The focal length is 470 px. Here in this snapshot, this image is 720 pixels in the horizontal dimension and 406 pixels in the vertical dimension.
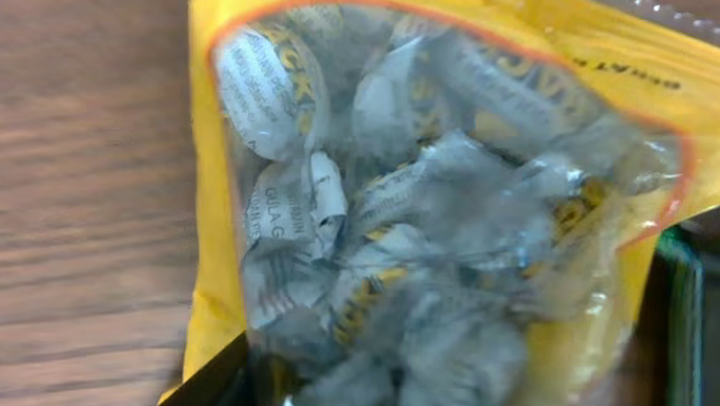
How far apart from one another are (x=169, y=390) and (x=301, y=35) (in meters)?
0.095

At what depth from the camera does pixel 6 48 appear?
110 mm

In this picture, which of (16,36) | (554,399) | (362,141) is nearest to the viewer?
(554,399)

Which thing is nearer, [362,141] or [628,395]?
[362,141]

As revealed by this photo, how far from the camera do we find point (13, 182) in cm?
11.5

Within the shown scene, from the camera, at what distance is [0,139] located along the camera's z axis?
113mm

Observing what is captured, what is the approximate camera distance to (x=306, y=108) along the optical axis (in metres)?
0.090

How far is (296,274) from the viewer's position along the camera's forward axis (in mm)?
80

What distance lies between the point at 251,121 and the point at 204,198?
0.032m

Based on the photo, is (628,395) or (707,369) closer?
(707,369)

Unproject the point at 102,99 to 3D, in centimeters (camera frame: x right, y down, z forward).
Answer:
(-6.2, -2.5, 11.1)

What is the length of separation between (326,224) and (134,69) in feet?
0.215

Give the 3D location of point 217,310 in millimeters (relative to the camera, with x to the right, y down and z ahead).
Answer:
(-34, 26, 112)

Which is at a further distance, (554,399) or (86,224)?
(86,224)

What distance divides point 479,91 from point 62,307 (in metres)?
0.115

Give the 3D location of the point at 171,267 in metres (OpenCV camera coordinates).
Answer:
(-0.047, 0.016, 0.117)

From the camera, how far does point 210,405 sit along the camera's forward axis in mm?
65

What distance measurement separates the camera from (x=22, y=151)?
0.114 metres

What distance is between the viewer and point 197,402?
0.065 meters

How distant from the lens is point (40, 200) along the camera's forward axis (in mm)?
115

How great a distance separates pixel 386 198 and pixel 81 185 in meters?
0.080

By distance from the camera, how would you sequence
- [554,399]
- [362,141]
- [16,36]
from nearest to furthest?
[554,399]
[362,141]
[16,36]

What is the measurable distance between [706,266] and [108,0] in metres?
0.147
